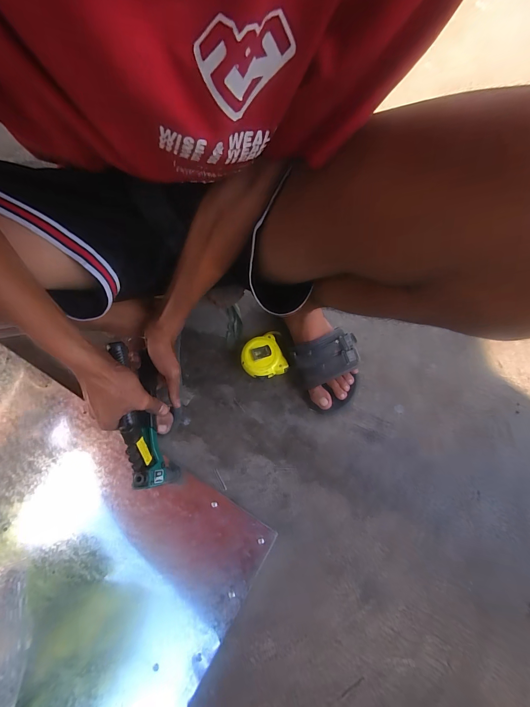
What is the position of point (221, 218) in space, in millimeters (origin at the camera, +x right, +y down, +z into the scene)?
(-48, -150, 344)

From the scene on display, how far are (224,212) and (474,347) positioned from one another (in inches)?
20.40

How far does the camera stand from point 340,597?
0.452 metres

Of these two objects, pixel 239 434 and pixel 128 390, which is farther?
pixel 239 434

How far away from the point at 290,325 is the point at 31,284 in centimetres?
36.2

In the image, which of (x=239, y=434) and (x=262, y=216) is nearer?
(x=262, y=216)

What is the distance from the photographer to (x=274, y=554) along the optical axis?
1.551ft

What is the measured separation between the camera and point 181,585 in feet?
1.432

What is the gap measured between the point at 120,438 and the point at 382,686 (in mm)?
514

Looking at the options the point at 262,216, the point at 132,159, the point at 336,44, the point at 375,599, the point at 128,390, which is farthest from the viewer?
the point at 375,599

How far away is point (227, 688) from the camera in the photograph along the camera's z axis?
41.7cm

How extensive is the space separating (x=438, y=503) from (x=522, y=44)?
1.271 m

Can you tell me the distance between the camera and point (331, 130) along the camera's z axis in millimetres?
230

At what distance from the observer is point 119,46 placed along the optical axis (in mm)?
159

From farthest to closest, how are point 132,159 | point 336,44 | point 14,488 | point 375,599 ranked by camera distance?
point 14,488 > point 375,599 > point 132,159 > point 336,44

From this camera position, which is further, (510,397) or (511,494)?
(510,397)

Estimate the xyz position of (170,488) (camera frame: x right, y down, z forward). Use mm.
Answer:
(-152, 216, 496)

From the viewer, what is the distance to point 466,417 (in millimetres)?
533

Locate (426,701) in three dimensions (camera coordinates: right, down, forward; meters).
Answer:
(0.209, 0.452, 0.402)

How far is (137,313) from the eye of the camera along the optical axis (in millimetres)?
484

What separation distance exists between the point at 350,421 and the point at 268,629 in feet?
1.069

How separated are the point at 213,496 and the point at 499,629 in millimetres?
431

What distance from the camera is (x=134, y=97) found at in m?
0.182
